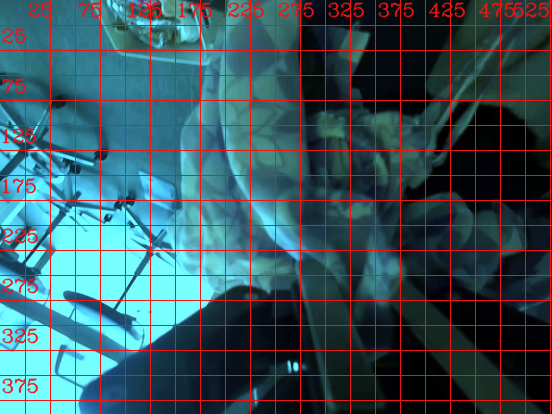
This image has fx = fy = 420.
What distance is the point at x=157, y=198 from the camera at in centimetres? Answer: 282.0 centimeters
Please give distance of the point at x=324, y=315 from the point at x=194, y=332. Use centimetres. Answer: 3.2 centimeters
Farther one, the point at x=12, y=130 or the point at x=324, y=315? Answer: the point at x=12, y=130
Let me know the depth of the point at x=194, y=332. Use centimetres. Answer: 9.9 centimeters
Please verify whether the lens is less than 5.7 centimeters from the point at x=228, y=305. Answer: no
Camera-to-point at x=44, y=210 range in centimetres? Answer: 340.1 centimeters
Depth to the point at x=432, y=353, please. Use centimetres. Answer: 9.2 centimeters
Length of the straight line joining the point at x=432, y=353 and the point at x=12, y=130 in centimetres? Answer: 285.2 centimeters
